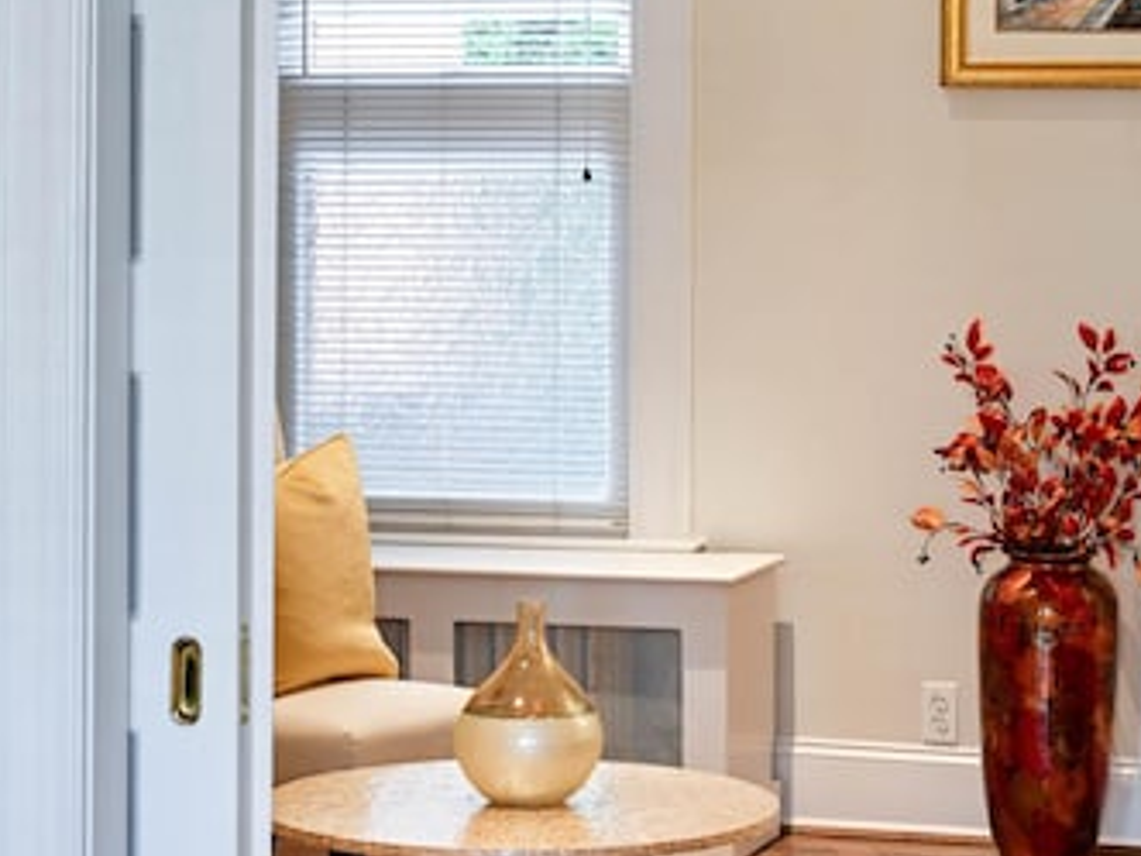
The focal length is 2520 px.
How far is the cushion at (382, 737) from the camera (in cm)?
468.4
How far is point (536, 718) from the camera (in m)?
3.98
